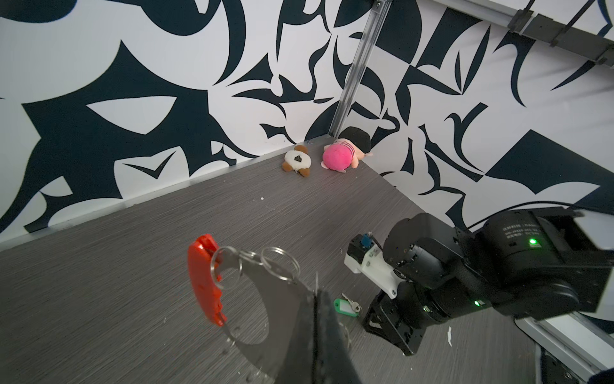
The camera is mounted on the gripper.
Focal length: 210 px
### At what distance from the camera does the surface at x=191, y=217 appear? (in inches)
16.6 inches

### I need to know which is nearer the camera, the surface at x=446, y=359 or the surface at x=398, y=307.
the surface at x=398, y=307

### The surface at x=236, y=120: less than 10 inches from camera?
no

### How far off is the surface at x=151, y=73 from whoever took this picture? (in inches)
13.5 inches

